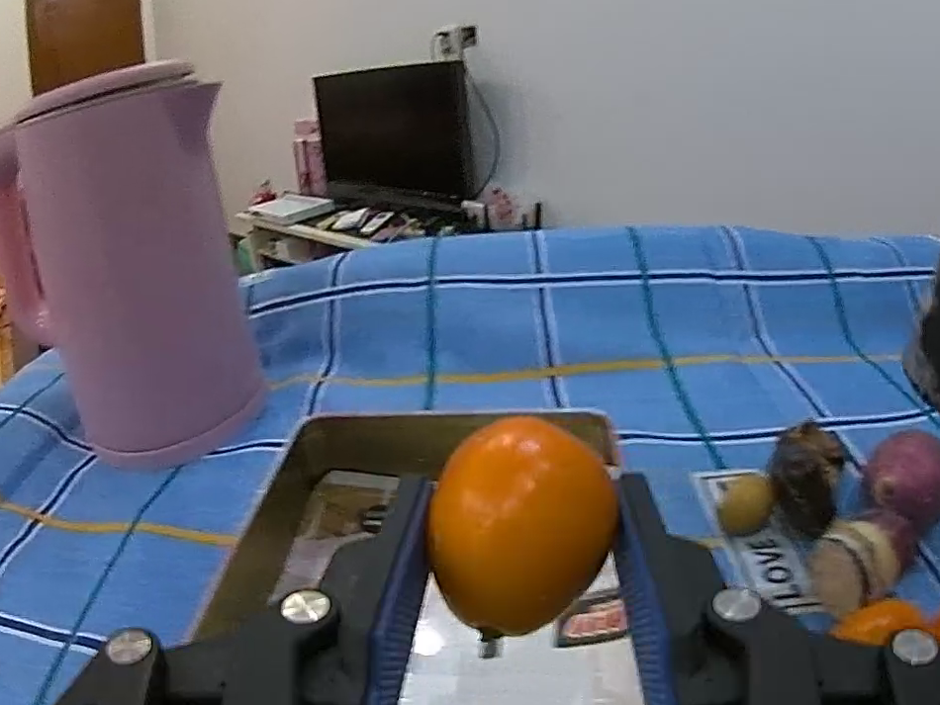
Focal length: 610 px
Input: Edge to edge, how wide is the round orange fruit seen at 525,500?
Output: 1.3 inches.
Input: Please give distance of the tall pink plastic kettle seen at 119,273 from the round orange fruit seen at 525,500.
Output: 11.3 inches.
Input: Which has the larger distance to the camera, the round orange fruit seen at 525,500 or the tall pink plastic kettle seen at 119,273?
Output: The tall pink plastic kettle.
